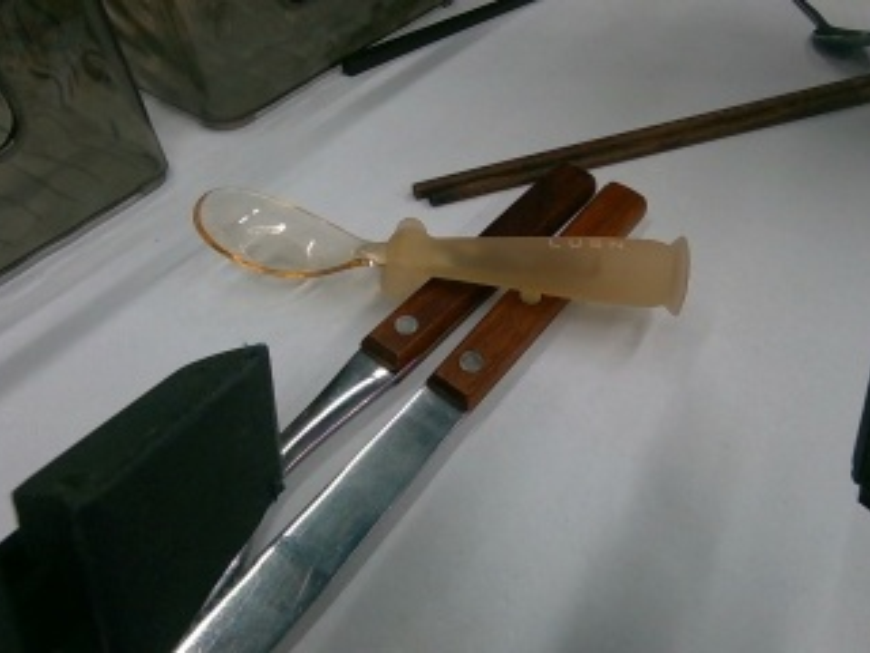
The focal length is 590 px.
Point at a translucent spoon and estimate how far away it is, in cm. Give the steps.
Location: (275, 238)
Edge pixels: (200, 229), (686, 283)
Span in pixels = sqrt((686 - 200)**2 + (283 - 229)**2) = 489 px
Physical span ~ 12.5 cm
Depth = focal length * physical span / span in pixels = 590 * 12.5 / 489 = 15.1 cm
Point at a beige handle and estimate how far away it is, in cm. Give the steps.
Location: (613, 270)
Edge pixels: (386, 255), (687, 276)
Span in pixels = sqrt((687 - 386)**2 + (276 - 255)**2) = 302 px
Physical span ~ 7.8 cm
Depth = focal length * physical span / span in pixels = 590 * 7.8 / 302 = 15.2 cm
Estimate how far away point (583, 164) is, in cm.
21.2
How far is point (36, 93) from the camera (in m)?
0.145
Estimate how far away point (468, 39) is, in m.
0.268
